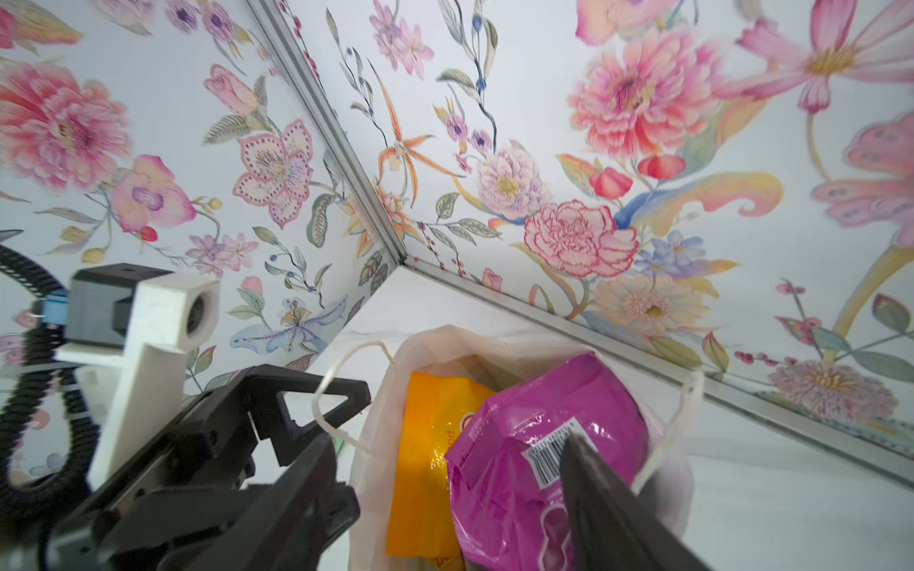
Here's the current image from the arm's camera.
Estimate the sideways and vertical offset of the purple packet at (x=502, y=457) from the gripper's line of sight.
4.0 centimeters right, 11.2 centimeters down
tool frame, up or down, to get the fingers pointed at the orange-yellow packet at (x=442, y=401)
down
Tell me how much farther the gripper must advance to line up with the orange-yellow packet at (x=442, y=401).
about 14.8 centimeters
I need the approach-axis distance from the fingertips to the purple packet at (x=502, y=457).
about 7.6 centimeters
